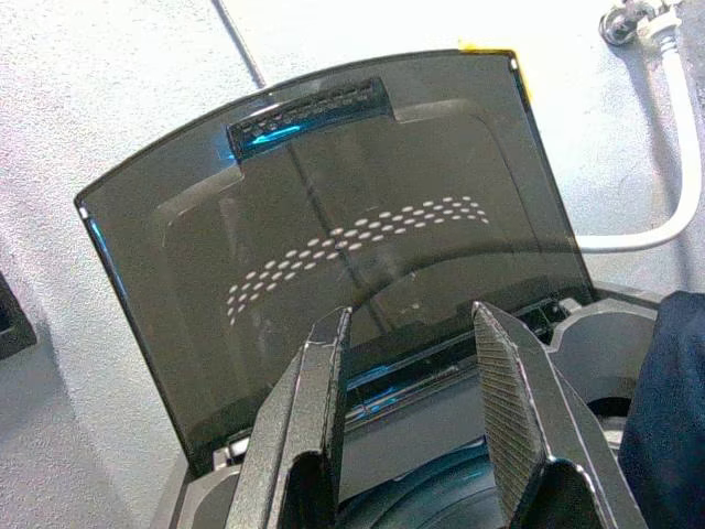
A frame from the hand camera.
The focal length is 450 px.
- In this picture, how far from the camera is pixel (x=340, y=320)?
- 9.6 centimetres
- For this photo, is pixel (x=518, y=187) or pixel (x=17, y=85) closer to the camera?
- pixel (x=518, y=187)
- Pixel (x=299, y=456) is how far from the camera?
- 6.8 centimetres
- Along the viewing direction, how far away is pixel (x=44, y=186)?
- 52.2 centimetres
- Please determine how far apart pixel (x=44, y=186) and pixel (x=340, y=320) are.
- 57.0 centimetres
